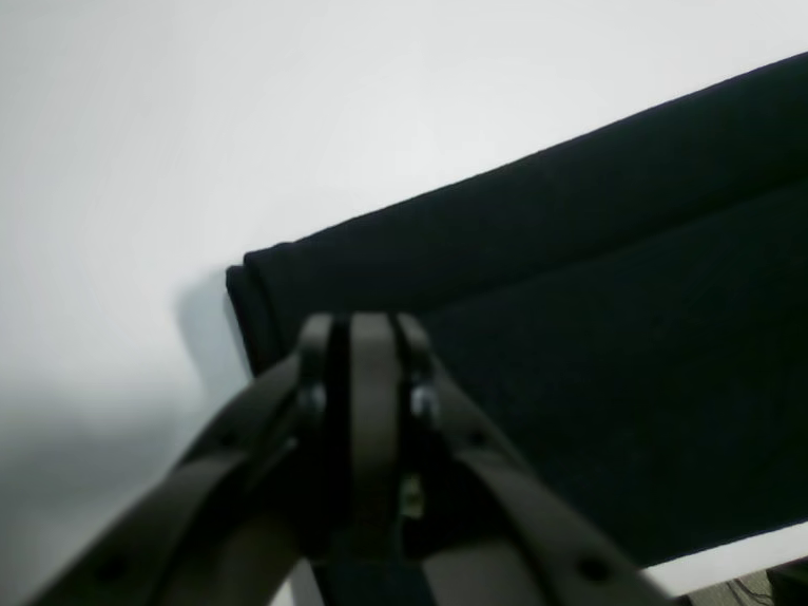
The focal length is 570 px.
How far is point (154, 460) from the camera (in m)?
0.228
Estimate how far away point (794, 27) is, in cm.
22.1
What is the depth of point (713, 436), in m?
0.215
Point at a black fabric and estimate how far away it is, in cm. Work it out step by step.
Location: (711, 292)
Edges: (615, 124), (759, 532)
Apparent span = sqrt((759 - 615)**2 + (532 - 124)**2) = 433 px
True span ~ 16.6 cm
Distance from the camera = focal length * true span / apparent span = 570 * 16.6 / 433 = 21.9 cm
